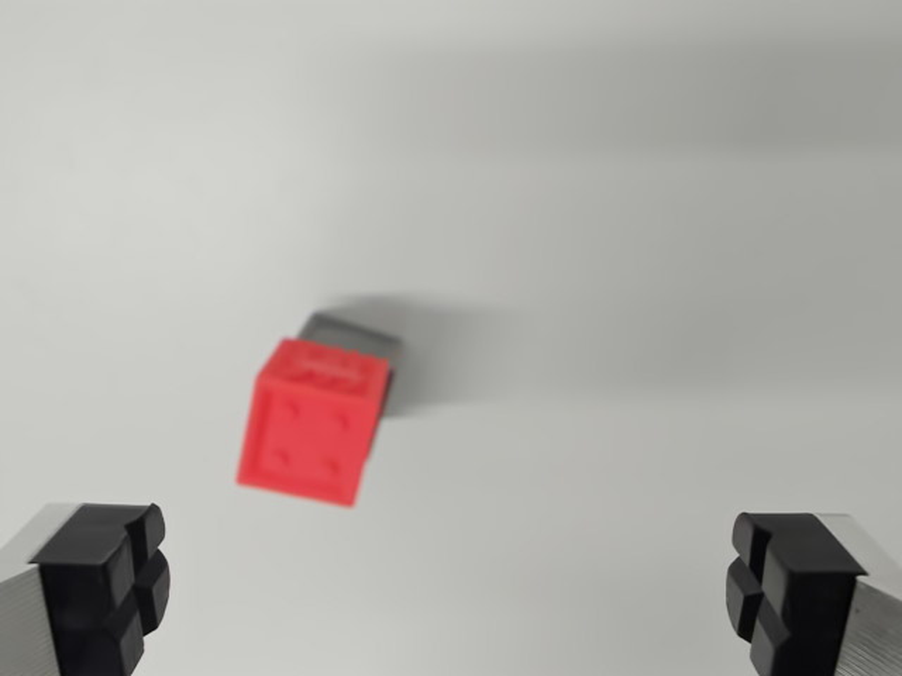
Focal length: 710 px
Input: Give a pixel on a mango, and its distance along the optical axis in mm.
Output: not in this picture
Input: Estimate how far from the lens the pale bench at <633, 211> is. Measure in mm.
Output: ~393 mm
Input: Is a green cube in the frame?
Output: no
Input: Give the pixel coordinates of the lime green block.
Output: no lime green block visible
